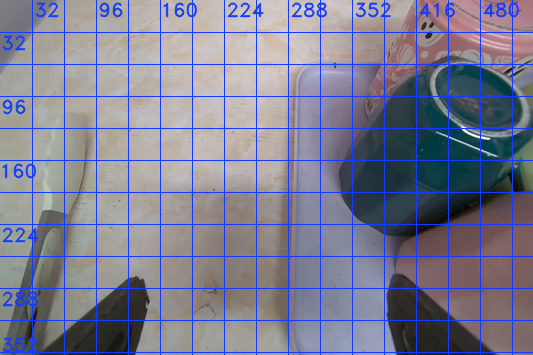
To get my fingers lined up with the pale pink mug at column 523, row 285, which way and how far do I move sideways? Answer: For the pale pink mug at column 523, row 285: 10.6 cm to the right.
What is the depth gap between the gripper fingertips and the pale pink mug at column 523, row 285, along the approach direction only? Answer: The pale pink mug at column 523, row 285: 0.6 cm.
